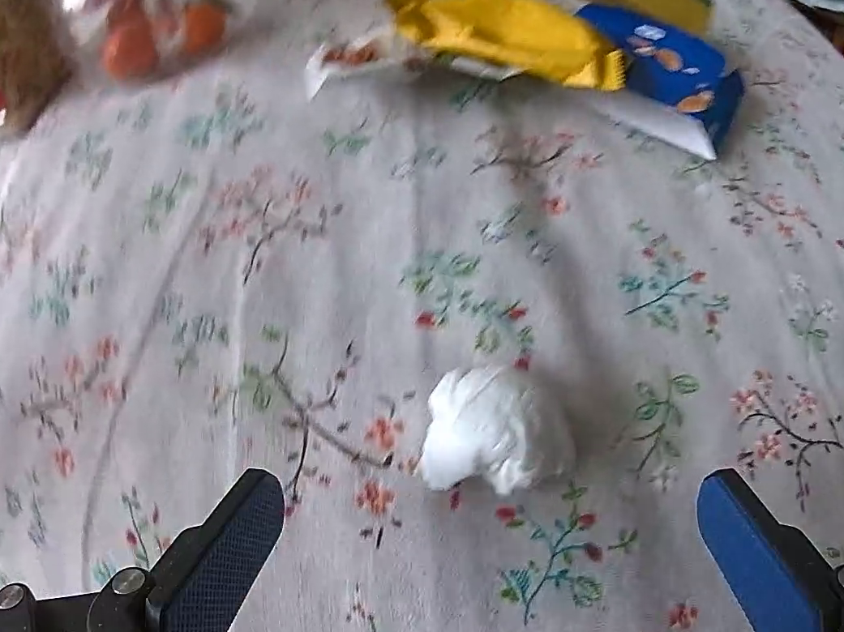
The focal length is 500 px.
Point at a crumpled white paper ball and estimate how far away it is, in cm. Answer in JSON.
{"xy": [498, 429], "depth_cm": 12.6}
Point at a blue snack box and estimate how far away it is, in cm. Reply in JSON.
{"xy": [672, 69], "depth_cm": 21.5}
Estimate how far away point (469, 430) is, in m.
0.126
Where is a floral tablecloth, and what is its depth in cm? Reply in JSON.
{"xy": [348, 239], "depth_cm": 17.4}
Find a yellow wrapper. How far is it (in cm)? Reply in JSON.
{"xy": [518, 32], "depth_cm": 20.7}
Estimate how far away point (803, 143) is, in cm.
24.7
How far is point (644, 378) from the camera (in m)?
0.165
